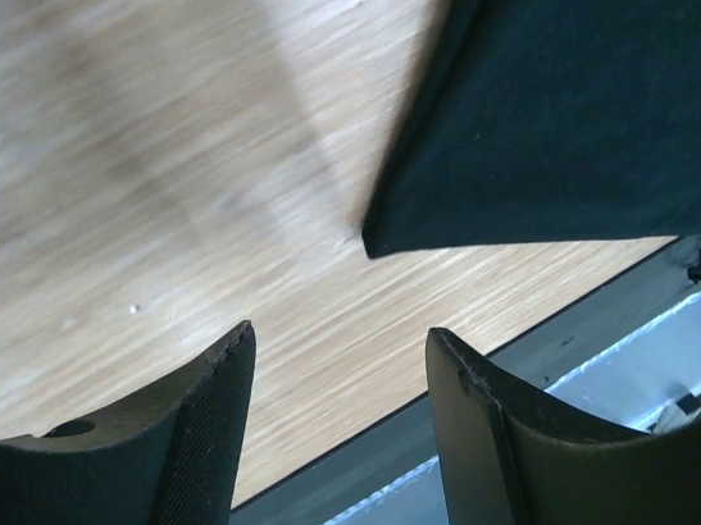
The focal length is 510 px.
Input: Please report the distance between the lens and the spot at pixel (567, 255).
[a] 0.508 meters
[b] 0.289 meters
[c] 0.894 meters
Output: b
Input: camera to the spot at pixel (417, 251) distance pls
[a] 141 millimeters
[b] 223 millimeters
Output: b
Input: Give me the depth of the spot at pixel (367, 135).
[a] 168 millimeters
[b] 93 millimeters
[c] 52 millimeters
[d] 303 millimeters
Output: a
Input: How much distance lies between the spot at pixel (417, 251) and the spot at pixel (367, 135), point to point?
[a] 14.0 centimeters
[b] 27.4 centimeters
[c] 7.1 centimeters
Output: c
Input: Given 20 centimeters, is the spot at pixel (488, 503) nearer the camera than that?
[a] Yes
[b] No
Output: a
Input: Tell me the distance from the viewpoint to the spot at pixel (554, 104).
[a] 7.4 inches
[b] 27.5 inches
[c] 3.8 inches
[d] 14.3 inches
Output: a
